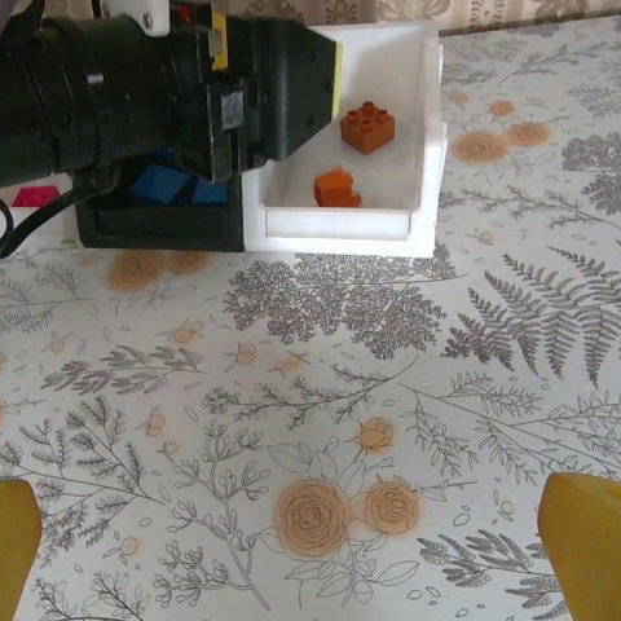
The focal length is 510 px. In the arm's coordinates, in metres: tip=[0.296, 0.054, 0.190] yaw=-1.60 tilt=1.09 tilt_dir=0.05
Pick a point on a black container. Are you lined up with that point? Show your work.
Black container: pixel (157, 232)
Going straight down, the gripper lands at: (346, 611)
Error right in the image ~ -0.107 m
Error up in the image ~ 0.224 m
Image right, in the arm's axes = (cos(yaw), sin(yaw)) = (cos(-1.60), sin(-1.60)) = (-0.029, -1.000)
Image up, in the arm's axes = (-sin(yaw), cos(yaw)) = (1.000, -0.029)
Move = error right * image right + error up * image up = -0.107 * (-0.029, -1.000) + 0.224 * (1.000, -0.029) = (0.227, 0.101) m
New position = tip + move = (0.296, 0.054) + (0.227, 0.101) = (0.523, 0.155) m
Distance to move = sqrt(0.227**2 + 0.101**2) = 0.248 m
Lined up (within 0.02 m)? 0.248 >= 0.02, so no
